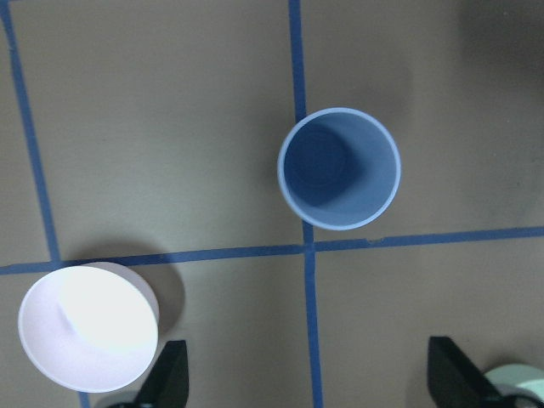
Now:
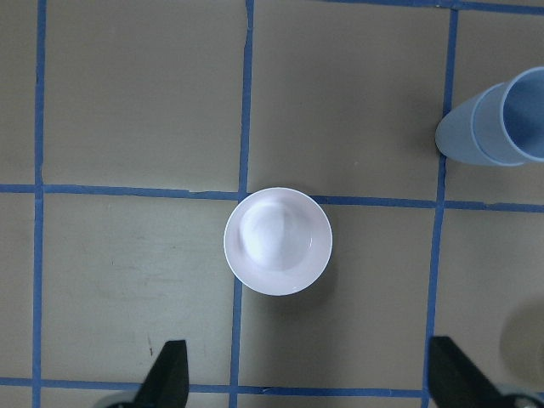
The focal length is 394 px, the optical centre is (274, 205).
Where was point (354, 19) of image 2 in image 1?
[154, 13]
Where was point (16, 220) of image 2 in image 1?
out of view
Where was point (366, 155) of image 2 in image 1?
[204, 198]
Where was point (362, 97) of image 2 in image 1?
[185, 122]
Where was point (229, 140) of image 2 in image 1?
[23, 200]
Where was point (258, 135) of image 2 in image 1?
[59, 189]
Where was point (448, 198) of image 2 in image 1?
[318, 239]
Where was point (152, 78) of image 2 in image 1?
out of view
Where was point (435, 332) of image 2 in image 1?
[323, 396]
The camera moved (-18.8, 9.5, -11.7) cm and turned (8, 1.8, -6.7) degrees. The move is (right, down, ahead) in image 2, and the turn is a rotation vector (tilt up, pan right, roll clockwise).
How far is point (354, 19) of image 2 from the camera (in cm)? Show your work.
Same point in image 1: (154, 13)
Lens distortion: small
Without the rotation = (154, 13) rotated by (-8, -1.8, 6.7) degrees = (167, 63)
Disparity in x = 167 - 354 = -187 px
Pixels from centre = 167 - 274 = -107 px
Depth = (focal length × move right - pixels from centre × move ahead) / disparity = (394 × (-18.8) - (-107) × (-11.7)) / (-187) = (-7407.2 - 1251.9) / (-187) = -8659.1 / (-187) = 46.3 cm
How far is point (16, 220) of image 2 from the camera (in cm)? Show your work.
Same point in image 1: out of view, so can't triangulate
Depth by eye ≈ 46.9 cm
